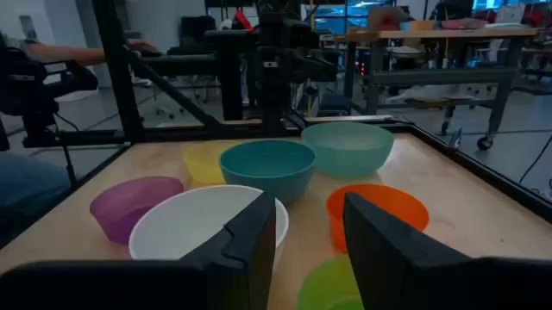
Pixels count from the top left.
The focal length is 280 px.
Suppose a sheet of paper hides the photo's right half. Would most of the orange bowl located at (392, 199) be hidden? yes
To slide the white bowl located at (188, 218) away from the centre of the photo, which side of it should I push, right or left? right
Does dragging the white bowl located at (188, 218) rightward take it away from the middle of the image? no
